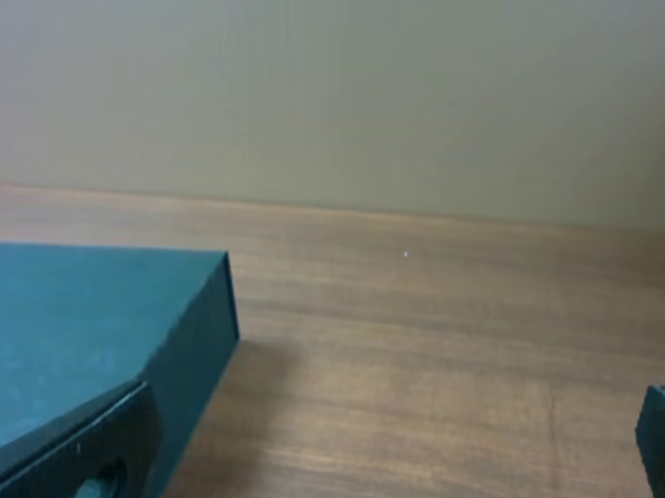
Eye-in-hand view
Input: how much distance between gripper fingers and the box at <61, 333>
Output: 0.263 meters.
